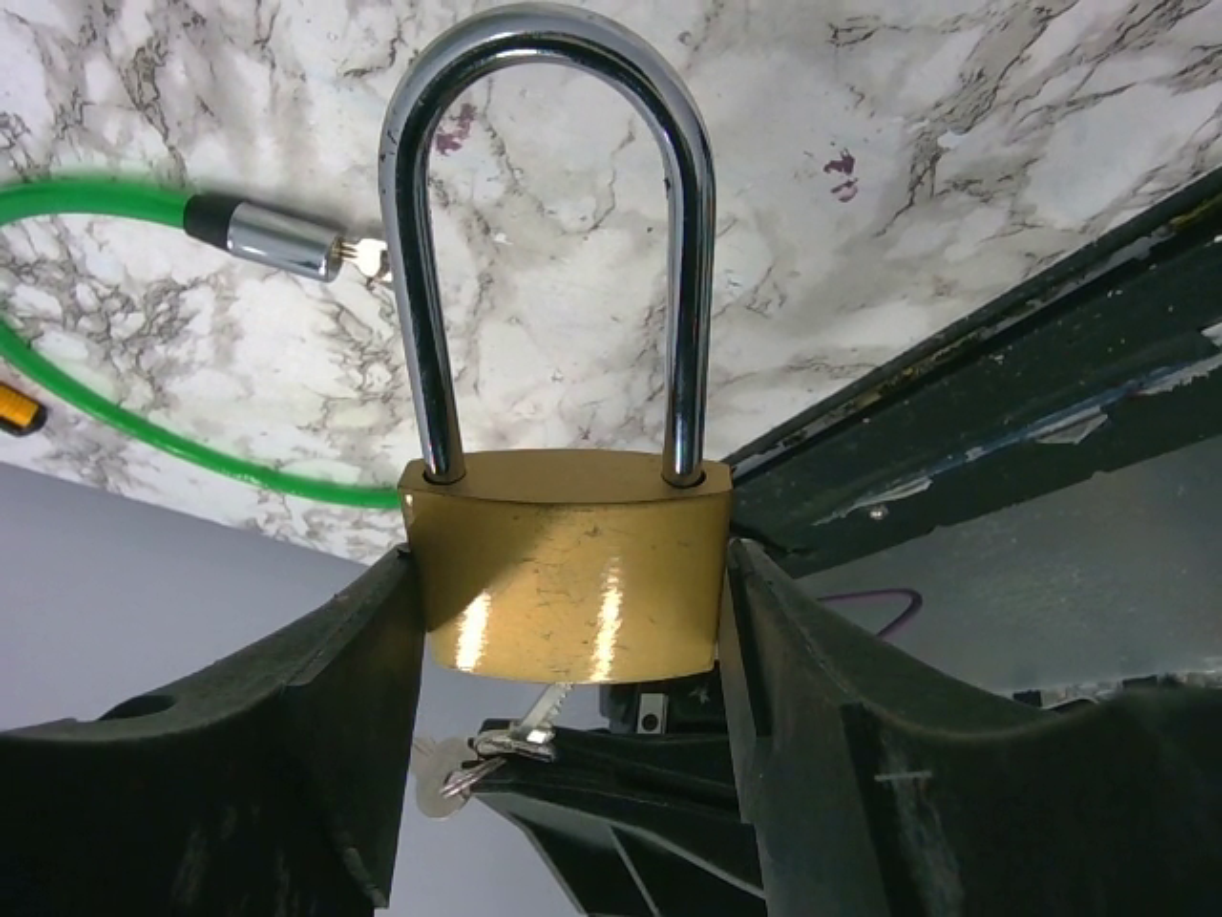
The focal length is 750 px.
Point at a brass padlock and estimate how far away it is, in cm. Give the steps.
Location: (575, 562)
Endpoints: (407, 352), (706, 335)
Span in the image = √((706 − 407)² + (352 − 335)²) = 299 px
True span ≈ 4.7 cm
Distance from the camera = focal length × true span / span in the image = 750 × 4.7 / 299 = 11.8 cm
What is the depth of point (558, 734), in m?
0.185
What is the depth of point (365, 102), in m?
0.250
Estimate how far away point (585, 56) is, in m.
0.091
